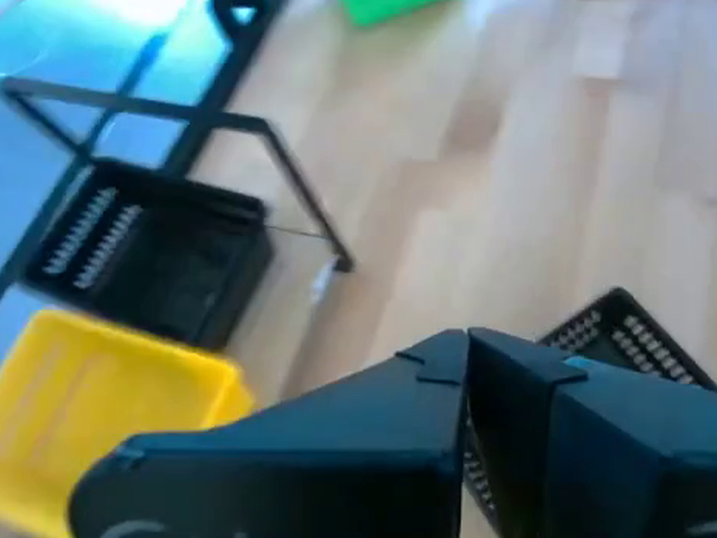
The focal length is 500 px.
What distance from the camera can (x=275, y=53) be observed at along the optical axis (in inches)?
22.17

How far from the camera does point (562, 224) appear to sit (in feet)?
1.304

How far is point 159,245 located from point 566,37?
425 millimetres

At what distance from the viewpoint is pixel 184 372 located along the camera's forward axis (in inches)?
12.81

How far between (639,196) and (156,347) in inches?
14.78

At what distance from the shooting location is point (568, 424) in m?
0.059

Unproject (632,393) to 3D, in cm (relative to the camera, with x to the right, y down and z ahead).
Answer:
(3.3, 1.5, 5.7)

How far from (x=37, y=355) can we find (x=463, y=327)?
0.946ft

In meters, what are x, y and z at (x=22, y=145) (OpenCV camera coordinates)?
(-1.173, -0.434, 1.888)

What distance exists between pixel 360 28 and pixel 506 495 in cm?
56.4

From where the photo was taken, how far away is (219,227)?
1.304 ft

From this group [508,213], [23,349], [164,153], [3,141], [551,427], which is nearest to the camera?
[551,427]

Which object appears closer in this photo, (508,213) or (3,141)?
(508,213)

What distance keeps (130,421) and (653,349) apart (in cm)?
35.3

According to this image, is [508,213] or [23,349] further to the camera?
[508,213]

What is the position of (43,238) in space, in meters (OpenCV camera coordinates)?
(-0.221, -0.022, 0.379)

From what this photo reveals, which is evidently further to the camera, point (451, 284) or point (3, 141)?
point (3, 141)

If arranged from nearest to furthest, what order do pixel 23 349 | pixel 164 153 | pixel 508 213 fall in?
1. pixel 23 349
2. pixel 508 213
3. pixel 164 153

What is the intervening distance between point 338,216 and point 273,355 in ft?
0.480

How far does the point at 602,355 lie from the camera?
12.69 inches

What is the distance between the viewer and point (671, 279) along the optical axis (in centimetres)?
35.6

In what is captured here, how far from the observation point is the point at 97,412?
14.08 inches

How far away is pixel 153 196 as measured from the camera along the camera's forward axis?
1.328 feet
